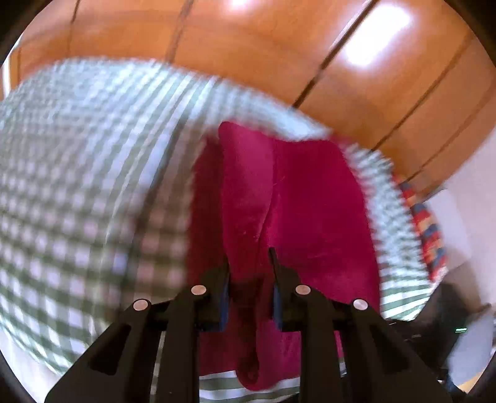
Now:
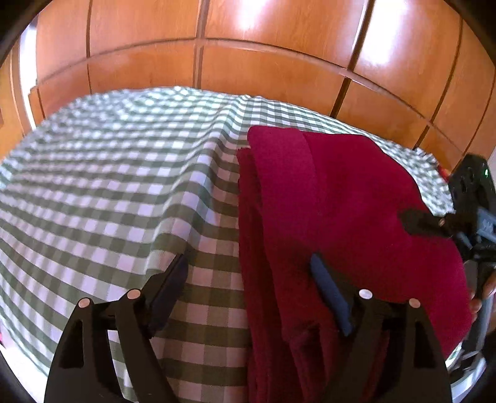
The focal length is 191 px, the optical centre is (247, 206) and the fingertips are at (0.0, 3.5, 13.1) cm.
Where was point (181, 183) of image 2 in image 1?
[136, 170]
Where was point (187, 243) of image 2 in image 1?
[139, 219]
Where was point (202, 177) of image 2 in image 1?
[156, 161]
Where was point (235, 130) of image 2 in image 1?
[194, 116]
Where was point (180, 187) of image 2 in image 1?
[135, 173]
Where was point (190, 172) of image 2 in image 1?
[146, 159]
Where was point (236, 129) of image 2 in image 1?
[196, 114]
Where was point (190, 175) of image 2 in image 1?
[145, 162]
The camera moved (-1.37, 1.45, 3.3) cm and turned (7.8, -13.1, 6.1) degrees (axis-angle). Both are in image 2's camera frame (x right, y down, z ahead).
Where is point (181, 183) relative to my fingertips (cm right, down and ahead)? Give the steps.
Same point in image 1: (136, 170)
Lens distortion: too large to triangulate
Depth: about 17.1 cm
Right of the camera: about -6.1 cm
Down from the camera: about -2.1 cm
Offset = (right, down, depth) - fingertips = (-6.1, -2.1, 17.1) - (0.0, 3.5, 13.1) = (-6.1, -5.6, 4.0) cm
Is that point where the fingertips would close? no
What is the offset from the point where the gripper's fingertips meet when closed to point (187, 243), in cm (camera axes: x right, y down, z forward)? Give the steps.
Same point in image 1: (139, 219)
Lens distortion: too large to triangulate
Depth: about 13.9 cm
Right of the camera: about -4.5 cm
Down from the camera: about 2.8 cm
Offset = (right, down, depth) - fingertips = (-4.5, 2.8, 13.9) - (0.0, 3.5, 13.1) = (-4.5, -0.7, 0.8) cm
Is that point where the fingertips would close? maybe
